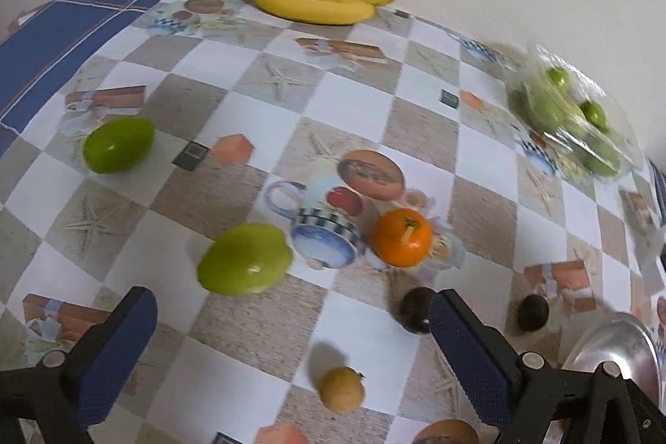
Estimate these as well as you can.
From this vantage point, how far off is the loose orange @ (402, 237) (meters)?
0.182 m
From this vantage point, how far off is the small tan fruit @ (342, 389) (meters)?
0.146 m
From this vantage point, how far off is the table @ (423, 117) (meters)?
0.274 m
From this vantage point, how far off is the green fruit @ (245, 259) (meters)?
0.167 m
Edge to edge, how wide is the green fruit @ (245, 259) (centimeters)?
3.7 cm
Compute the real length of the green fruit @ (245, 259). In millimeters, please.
54 mm
